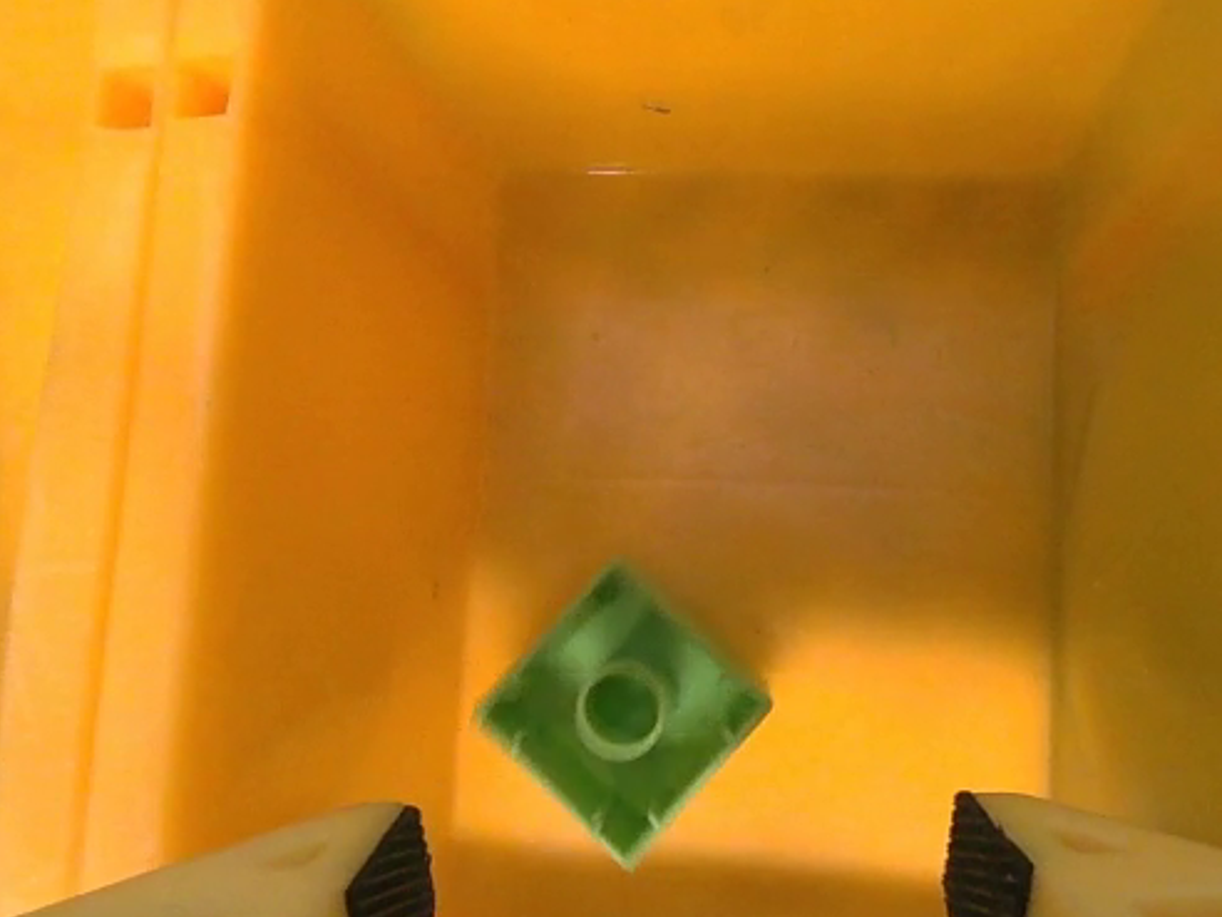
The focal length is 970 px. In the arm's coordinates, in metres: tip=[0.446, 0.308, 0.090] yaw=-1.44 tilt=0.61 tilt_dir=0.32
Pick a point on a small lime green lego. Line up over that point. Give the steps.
Small lime green lego: at (624, 711)
Where the gripper would land: (727, 775)
Gap right in the image ≈ -0.015 m
Gap up in the image ≈ 0.009 m
Image right, in the arm's axes = (cos(yaw), sin(yaw)) = (cos(-1.44), sin(-1.44)) = (0.130, -0.991)
Image up, in the arm's axes = (-sin(yaw), cos(yaw)) = (0.991, 0.130)
Move = gap right * image right + gap up * image up = -0.015 * (0.130, -0.991) + 0.009 * (0.991, 0.130) = (0.007, 0.016) m
Goal = tip + move = (0.446, 0.308) + (0.007, 0.016) = (0.453, 0.324) m
Distance to move = sqrt(0.007^2 + 0.016^2) = 0.017 m
Lined up before moving (within 0.02 m)? 0.017 < 0.02, so yes
